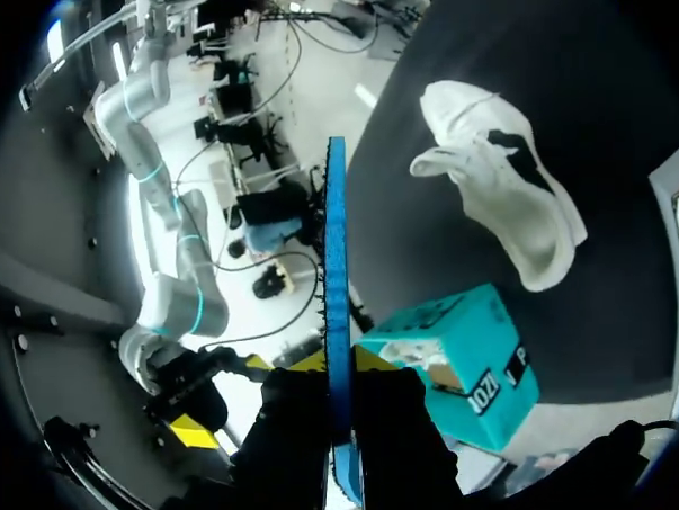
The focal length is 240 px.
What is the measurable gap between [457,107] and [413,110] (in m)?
0.138

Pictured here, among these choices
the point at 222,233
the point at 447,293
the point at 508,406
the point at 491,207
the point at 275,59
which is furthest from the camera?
the point at 222,233

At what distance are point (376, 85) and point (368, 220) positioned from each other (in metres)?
1.189

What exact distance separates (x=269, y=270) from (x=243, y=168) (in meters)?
1.626

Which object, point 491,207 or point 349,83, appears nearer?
point 491,207

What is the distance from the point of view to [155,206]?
474mm

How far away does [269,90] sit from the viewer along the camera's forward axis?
2726 millimetres

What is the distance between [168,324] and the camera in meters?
0.306

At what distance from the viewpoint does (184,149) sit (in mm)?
3224

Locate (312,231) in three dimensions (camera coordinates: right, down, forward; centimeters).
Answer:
(-29.4, -25.7, 257.0)

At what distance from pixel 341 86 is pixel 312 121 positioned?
0.694 meters

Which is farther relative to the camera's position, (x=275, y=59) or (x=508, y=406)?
(x=275, y=59)

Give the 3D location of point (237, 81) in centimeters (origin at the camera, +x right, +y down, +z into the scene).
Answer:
(-186.5, -311.1, 313.9)

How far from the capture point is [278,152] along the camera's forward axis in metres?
3.358

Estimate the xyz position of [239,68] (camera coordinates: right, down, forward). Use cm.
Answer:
(-169.5, -310.9, 278.3)

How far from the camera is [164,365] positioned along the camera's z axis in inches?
7.63

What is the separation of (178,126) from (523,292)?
5.130 metres

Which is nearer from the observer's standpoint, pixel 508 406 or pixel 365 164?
pixel 508 406

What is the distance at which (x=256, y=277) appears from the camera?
308.1cm

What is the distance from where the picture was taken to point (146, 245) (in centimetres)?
277.8

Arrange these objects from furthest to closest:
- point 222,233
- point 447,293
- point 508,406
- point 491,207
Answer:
point 222,233 → point 447,293 → point 508,406 → point 491,207

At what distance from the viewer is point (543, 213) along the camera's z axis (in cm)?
16.3

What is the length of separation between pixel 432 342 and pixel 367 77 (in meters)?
1.587
